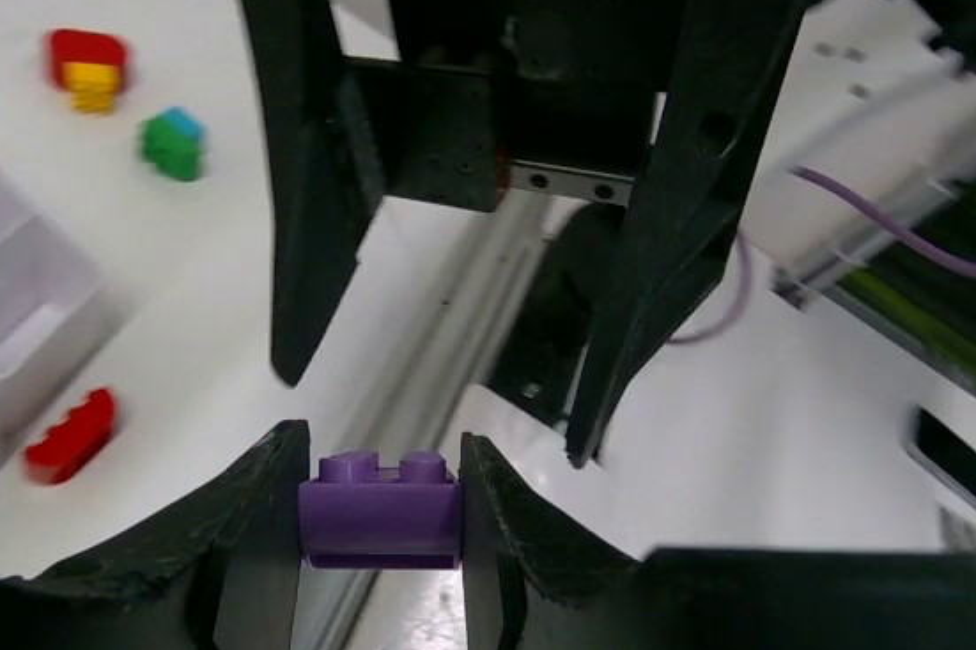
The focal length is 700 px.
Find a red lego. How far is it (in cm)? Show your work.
Pixel: (69, 441)
Endpoints: (29, 479), (114, 405)
Size in the image = sqrt((114 - 29)^2 + (479 - 405)^2) = 113 px
Actual size ≈ 6.1 cm
Depth = focal length * actual size / size in the image = 700 * 6.1 / 113 = 37.8 cm
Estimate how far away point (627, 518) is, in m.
0.558
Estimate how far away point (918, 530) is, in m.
0.685
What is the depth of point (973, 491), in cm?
73.7
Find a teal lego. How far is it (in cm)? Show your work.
Pixel: (172, 139)
Endpoints: (171, 108), (171, 176)
Size in the image = 176 - 108 = 68 px
Actual size ≈ 5.2 cm
Depth = focal length * actual size / size in the image = 700 * 5.2 / 68 = 53.5 cm
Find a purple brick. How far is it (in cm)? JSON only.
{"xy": [369, 516], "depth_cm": 13.3}
